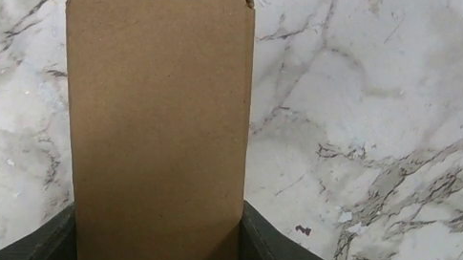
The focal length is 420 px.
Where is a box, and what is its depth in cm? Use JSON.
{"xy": [158, 36], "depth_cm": 11.5}
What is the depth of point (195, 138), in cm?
12.0
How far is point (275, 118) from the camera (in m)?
0.23
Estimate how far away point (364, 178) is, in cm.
23.8
